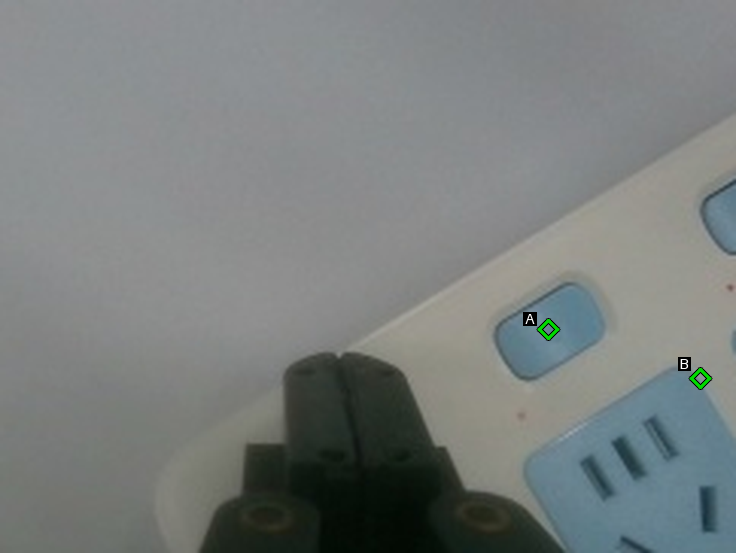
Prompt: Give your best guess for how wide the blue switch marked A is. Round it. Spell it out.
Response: One centimetre

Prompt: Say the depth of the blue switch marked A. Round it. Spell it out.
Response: Eleven centimetres

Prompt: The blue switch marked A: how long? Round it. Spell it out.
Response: Two centimetres

